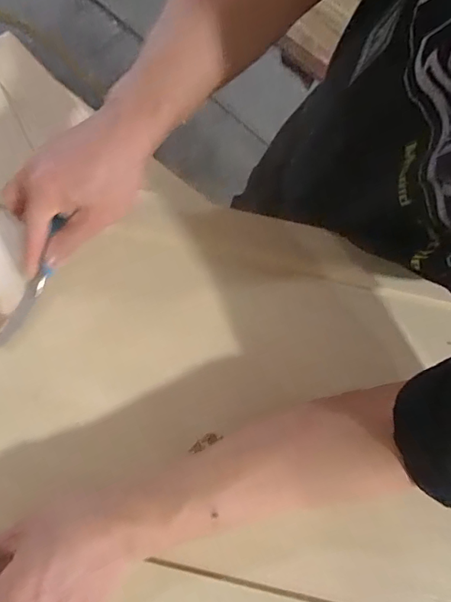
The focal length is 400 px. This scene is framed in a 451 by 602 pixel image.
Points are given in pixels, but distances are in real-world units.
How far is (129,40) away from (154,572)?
7.229 feet

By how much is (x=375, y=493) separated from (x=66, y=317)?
0.296 meters

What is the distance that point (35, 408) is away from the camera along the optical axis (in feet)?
1.068

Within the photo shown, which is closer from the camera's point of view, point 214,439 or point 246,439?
point 246,439

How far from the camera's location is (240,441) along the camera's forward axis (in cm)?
29.7

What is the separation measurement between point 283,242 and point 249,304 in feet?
0.235

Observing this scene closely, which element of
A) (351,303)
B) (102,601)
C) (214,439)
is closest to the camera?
(102,601)

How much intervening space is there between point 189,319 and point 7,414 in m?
0.187

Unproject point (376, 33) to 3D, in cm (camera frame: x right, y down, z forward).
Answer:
(10.0, -17.9, 36.1)

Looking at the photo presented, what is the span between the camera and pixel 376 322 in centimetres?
41.6

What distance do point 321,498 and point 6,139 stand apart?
46.9 cm

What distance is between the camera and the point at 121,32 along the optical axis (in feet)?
6.599

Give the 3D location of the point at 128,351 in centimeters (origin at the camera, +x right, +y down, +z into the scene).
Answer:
(-9.3, 5.2, 36.5)

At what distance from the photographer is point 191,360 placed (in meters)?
0.368

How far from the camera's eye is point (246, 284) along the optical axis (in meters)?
0.404

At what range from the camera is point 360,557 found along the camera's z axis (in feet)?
1.033

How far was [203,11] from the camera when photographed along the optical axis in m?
0.306

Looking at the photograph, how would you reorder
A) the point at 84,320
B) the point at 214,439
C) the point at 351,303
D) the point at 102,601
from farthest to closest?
1. the point at 351,303
2. the point at 84,320
3. the point at 214,439
4. the point at 102,601

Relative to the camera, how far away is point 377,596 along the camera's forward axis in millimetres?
301

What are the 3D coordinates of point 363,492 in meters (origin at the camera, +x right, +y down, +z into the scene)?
(0.097, 0.141, 0.282)

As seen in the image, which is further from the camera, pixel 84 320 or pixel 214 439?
pixel 84 320

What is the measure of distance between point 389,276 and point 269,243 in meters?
0.118

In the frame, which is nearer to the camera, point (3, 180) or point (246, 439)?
point (246, 439)
